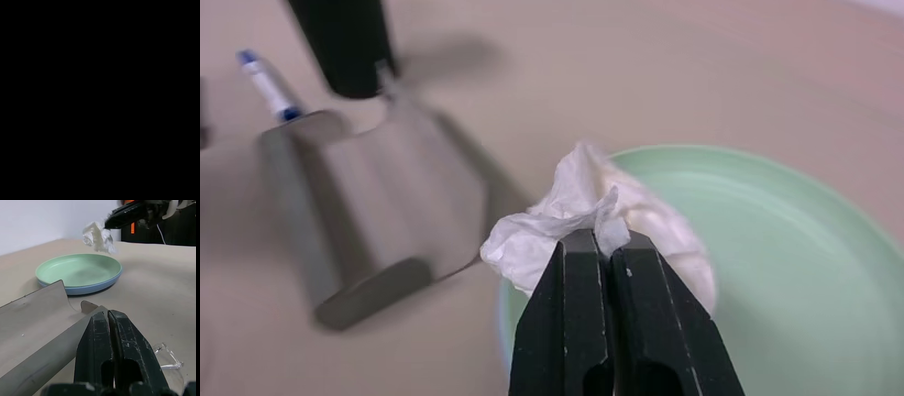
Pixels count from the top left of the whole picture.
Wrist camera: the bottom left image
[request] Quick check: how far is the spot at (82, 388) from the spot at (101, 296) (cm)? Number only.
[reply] 24.7
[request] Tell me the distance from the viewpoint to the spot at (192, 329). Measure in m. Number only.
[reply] 0.213
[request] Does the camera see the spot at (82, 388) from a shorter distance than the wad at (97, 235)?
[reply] yes
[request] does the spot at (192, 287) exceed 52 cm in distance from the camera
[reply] no
